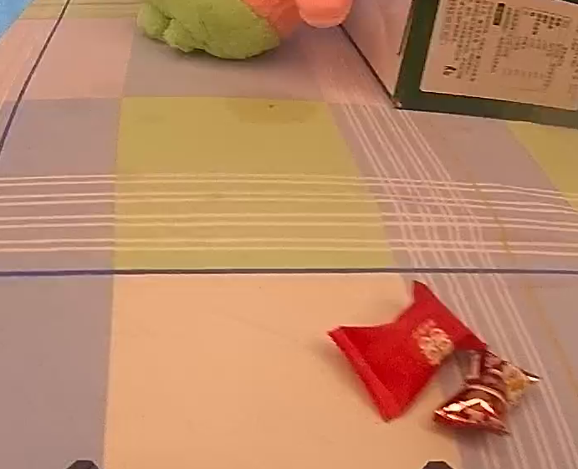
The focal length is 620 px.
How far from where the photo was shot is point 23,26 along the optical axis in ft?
1.704

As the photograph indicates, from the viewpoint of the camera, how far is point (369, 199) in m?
0.366

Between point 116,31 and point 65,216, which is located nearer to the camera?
point 65,216

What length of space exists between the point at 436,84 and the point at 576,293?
19.6 centimetres

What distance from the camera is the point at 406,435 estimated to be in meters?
0.248

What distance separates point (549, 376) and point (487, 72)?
257mm

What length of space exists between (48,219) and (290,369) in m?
0.155

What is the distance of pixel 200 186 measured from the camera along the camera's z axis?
1.158 feet

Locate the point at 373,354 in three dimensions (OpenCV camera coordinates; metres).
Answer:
(0.036, 0.050, 0.259)

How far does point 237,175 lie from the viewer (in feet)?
1.203

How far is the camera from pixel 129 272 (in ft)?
0.976

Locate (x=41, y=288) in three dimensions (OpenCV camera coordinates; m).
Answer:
(-0.118, 0.023, 0.282)

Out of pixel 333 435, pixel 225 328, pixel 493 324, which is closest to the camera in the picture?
pixel 333 435

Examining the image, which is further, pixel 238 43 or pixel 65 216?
pixel 238 43

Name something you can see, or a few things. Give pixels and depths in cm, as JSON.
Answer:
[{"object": "counter", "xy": [244, 192], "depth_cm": 35.4}, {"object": "smaller red foil-wrapped candy", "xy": [484, 400], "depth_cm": 25.1}]

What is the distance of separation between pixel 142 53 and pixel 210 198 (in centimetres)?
19.9

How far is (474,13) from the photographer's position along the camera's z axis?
42.0cm

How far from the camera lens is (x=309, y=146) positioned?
1.315 feet
